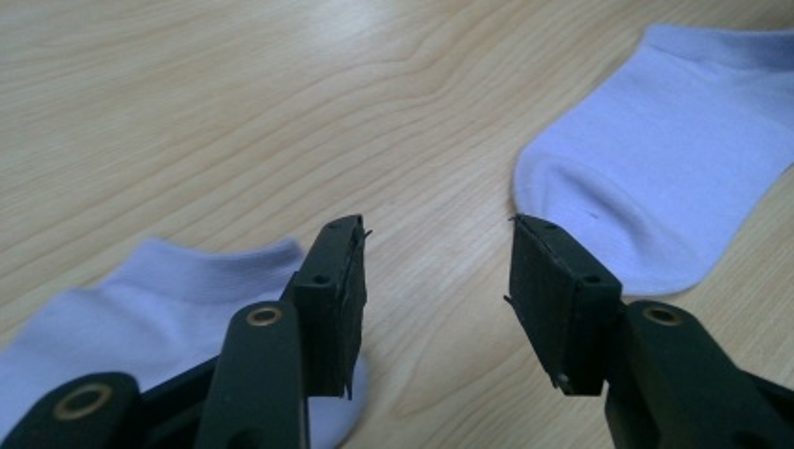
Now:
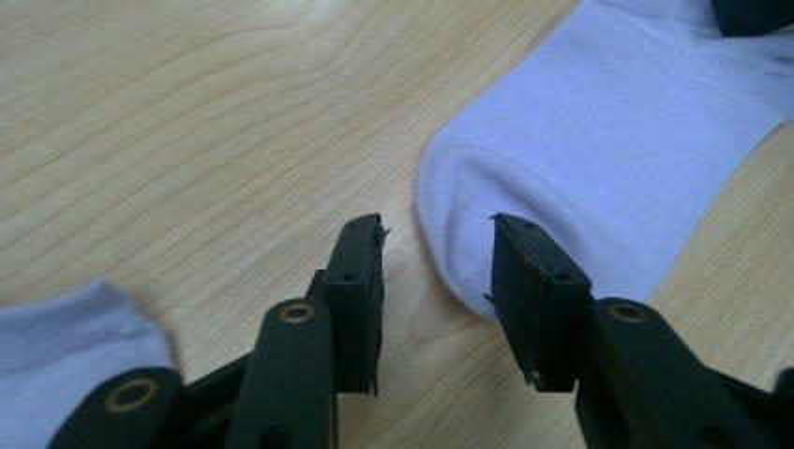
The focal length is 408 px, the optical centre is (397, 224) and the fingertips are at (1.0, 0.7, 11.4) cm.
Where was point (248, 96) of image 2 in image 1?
[375, 112]
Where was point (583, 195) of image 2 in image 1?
[645, 198]
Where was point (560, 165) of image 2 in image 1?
[626, 175]
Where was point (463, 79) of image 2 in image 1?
[543, 106]
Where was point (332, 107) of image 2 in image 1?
[441, 123]
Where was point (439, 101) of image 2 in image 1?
[525, 122]
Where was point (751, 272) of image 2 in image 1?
[789, 266]
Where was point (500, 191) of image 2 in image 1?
[579, 191]
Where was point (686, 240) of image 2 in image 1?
[732, 237]
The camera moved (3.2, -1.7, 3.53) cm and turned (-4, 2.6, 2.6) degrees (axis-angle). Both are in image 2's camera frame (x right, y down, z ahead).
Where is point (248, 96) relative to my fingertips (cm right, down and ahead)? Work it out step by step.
Match in image 1: (375, 112)
Lens distortion: small
With the camera's turn undone = (375, 112) rotated by (4, -2.6, -2.6) degrees = (350, 82)
Parallax in x = 350 - 248 = 102 px
Pixels from centre = 350 - 397 = -47 px
Depth = (focal length × move right - pixels from centre × move ahead) / parallax = (408 × 3.2 - (-47) × 3.53) / 102 = (1305.6 - (-165.91)) / 102 = 1471.51 / 102 = 14.4 cm
Right of the camera = (x - centre x) × depth / focal length = (248 - 397) × 14.4 / 408 = -5.3 cm
Down from the camera = (y - centre y) × depth / focal length = (96 - 224) × 14.4 / 408 = -4.5 cm
Offset = (right, down, depth) - fingertips = (-5.3, -4.5, 14.4) - (1.0, 0.7, 11.4) = (-6.3, -5.2, 3.0) cm
Between the fingers? no
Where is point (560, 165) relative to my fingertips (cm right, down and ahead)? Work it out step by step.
Match in image 1: (626, 175)
Lens distortion: small
With the camera's turn undone = (626, 175) rotated by (4, -2.6, -2.6) degrees = (602, 137)
Parallax in x = 602 - 560 = 42 px
Pixels from centre = 602 - 397 = 205 px
Depth = (focal length × move right - pixels from centre × move ahead) / parallax = (408 × 3.2 - 205 × 3.53) / 42 = (1305.6 - 723.65) / 42 = 581.95 / 42 = 13.9 cm
Right of the camera = (x - centre x) × depth / focal length = (560 - 397) × 13.9 / 408 = 5.6 cm
Down from the camera = (y - centre y) × depth / focal length = (165 - 224) × 13.9 / 408 = -2.0 cm
Offset = (right, down, depth) - fingertips = (5.6, -2.0, 13.9) - (1.0, 0.7, 11.4) = (4.6, -2.7, 2.5) cm
Between the fingers? no
